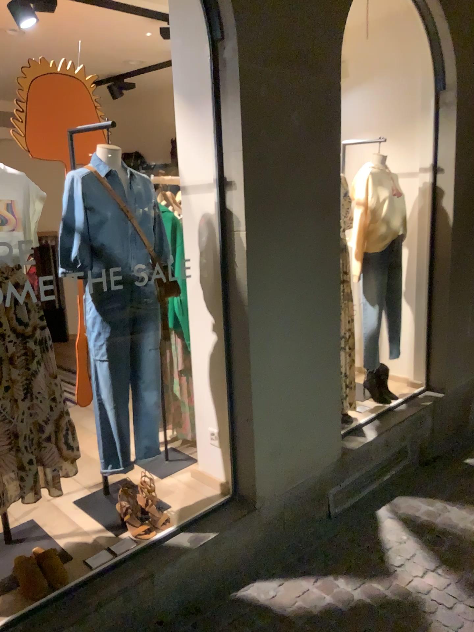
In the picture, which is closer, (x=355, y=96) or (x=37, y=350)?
(x=37, y=350)

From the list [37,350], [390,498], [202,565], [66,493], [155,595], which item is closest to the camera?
[37,350]

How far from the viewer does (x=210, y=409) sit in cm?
259

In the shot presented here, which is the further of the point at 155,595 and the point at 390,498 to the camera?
the point at 390,498

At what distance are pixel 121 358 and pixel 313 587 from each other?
4.26 ft

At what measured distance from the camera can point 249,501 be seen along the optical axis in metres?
2.48

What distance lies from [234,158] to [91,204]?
0.60m

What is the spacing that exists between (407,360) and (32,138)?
290 centimetres

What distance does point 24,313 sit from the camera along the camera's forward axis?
1815 millimetres

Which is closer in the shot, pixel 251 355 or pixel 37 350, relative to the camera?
pixel 37 350

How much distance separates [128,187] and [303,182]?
2.67ft

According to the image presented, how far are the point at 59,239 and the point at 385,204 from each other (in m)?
2.17

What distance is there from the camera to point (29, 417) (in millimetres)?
1871

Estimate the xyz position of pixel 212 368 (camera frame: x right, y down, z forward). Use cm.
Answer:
(-11, 28, 253)

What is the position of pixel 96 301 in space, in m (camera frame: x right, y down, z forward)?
(-0.55, -0.03, 2.08)

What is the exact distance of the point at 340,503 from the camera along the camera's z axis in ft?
9.76

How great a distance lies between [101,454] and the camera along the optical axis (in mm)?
2287

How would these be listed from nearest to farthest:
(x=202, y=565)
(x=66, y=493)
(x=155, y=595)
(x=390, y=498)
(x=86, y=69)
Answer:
(x=155, y=595) → (x=202, y=565) → (x=66, y=493) → (x=390, y=498) → (x=86, y=69)

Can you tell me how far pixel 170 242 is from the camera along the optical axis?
93.7 inches

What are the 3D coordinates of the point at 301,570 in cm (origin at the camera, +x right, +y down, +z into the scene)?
(30, 120, 244)

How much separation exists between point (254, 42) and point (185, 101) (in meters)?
0.40

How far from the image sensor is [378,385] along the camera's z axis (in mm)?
3719

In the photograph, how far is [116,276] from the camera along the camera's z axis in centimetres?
209
